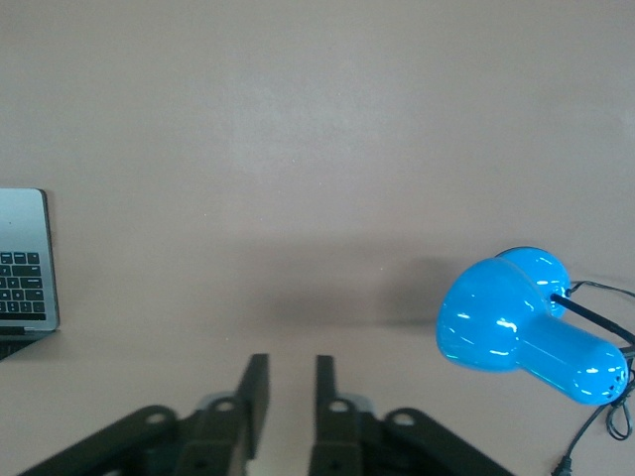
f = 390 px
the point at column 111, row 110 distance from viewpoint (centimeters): 52.3
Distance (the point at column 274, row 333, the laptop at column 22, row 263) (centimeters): 37.7
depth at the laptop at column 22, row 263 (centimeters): 54.8
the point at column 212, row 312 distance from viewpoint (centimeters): 57.4
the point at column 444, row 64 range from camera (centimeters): 51.8
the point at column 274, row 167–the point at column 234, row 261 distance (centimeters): 14.8
